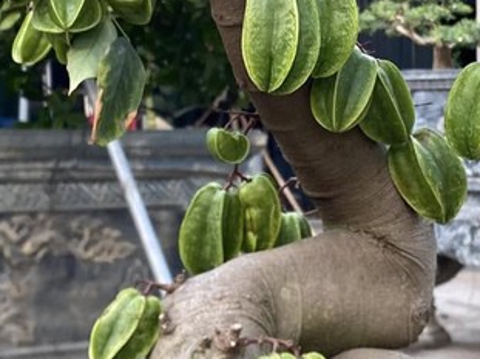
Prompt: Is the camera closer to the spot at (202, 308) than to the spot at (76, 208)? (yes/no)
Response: yes

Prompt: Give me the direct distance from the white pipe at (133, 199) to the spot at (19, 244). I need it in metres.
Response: 0.36m

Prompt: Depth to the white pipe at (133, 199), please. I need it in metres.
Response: 3.09m

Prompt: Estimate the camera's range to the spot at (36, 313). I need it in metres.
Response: 3.34m

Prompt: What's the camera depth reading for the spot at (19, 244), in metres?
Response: 3.34m

